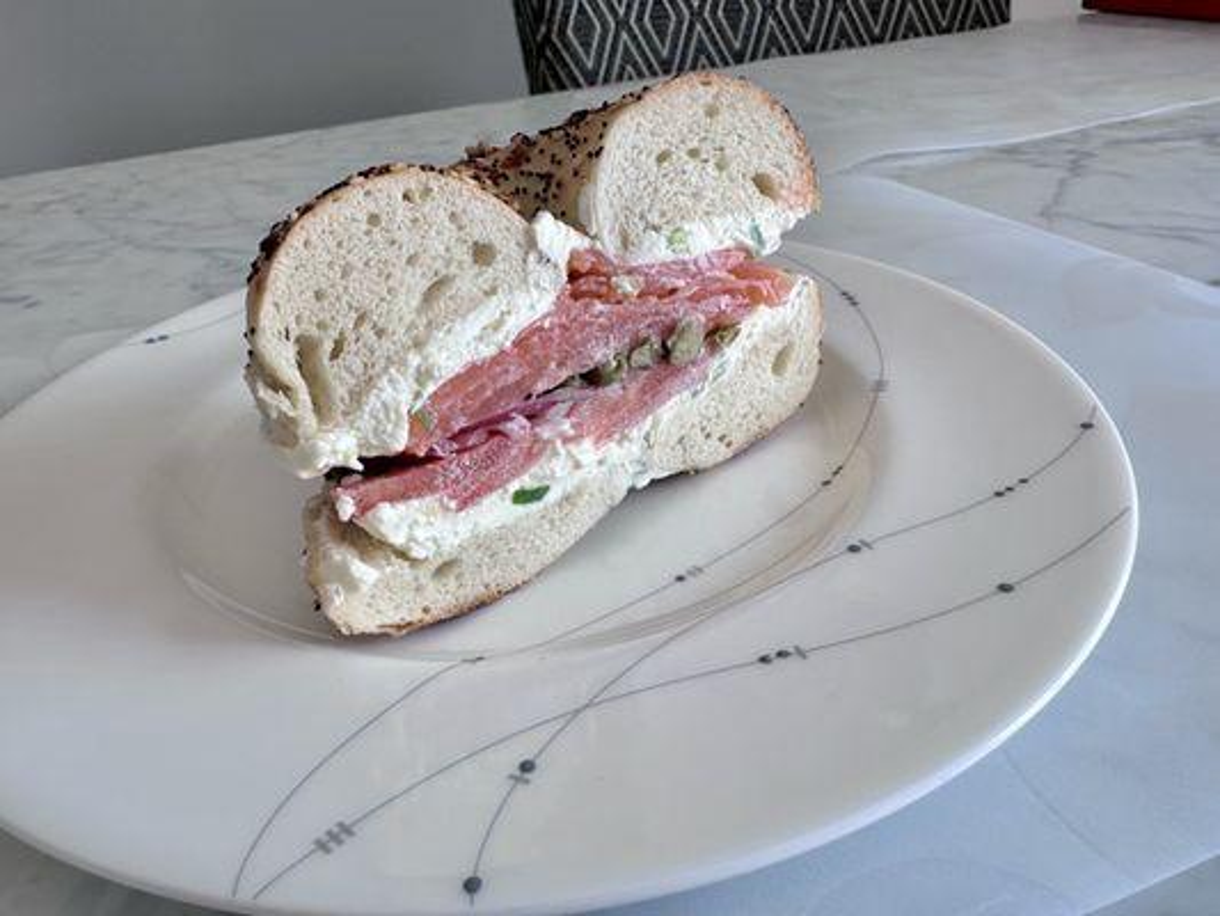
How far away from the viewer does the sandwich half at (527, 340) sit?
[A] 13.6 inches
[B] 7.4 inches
A
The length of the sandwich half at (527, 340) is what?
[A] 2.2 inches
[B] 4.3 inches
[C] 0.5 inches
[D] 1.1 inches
B
